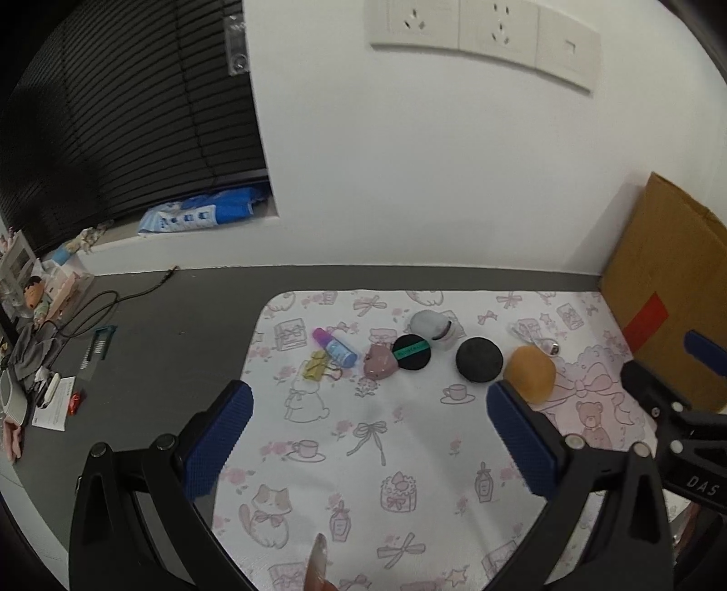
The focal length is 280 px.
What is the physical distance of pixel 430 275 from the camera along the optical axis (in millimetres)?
385

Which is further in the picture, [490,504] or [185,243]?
[185,243]

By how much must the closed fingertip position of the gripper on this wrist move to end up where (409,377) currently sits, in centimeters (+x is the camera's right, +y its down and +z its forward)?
(4.1, 4.5, 15.3)

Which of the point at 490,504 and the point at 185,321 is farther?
the point at 185,321

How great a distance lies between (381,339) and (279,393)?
13.0 cm

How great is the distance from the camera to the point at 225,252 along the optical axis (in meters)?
0.39

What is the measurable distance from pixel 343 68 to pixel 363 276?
0.879ft

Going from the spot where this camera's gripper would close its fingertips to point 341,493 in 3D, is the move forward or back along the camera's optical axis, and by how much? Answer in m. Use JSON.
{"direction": "forward", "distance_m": 0.074}

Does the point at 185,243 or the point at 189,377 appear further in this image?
the point at 185,243

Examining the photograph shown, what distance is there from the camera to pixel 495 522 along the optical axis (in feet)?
0.57

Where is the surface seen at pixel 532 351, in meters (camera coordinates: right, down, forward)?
(0.183, 0.058, 0.274)

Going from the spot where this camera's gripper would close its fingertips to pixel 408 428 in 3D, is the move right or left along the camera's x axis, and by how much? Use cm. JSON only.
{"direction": "right", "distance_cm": 3.7}

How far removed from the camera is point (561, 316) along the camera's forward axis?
0.33m

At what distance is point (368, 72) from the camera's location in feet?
0.68

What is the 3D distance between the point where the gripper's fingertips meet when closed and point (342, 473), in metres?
0.15

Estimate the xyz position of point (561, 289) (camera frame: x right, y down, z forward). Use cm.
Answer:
(29.8, -1.7, 36.0)

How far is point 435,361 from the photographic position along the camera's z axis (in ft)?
0.97

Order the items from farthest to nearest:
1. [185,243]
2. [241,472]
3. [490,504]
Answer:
[185,243], [241,472], [490,504]

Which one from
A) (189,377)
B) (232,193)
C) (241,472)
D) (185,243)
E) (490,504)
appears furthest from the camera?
(185,243)

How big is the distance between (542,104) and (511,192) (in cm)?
12.5

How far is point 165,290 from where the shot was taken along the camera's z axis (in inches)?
15.24

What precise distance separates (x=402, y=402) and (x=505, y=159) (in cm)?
29.3

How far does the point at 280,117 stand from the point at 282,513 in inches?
15.60

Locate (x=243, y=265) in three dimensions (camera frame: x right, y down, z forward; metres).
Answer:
(-0.203, -0.056, 0.413)

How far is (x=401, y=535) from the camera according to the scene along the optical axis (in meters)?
0.18

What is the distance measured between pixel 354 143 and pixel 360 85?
69 millimetres

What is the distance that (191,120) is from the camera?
265 mm
